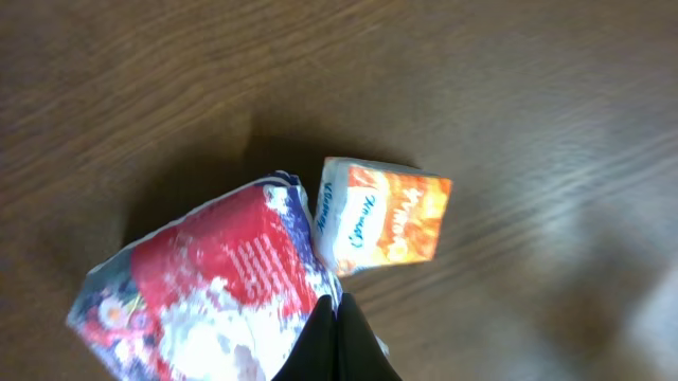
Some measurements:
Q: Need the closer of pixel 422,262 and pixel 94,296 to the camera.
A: Pixel 94,296
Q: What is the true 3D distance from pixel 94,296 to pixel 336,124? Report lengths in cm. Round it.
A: 15cm
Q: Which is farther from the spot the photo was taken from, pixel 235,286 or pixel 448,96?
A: Pixel 448,96
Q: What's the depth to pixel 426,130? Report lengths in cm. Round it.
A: 21cm
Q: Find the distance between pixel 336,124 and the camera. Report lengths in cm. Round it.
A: 20cm
